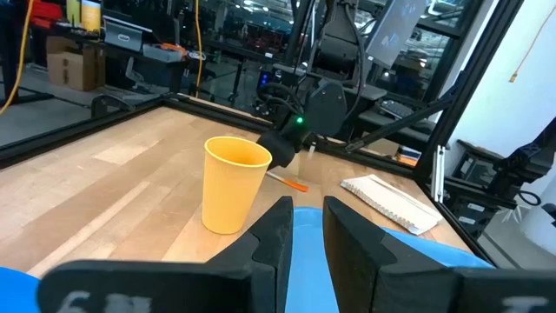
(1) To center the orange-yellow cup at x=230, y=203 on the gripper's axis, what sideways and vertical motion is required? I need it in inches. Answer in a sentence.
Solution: The sideways and vertical offset from the gripper's axis to the orange-yellow cup at x=230, y=203 is 2.9 inches to the left and 4.5 inches down.
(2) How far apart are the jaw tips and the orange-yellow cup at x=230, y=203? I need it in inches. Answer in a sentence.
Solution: From the fingertips, the distance to the orange-yellow cup at x=230, y=203 comes to 9.9 inches.
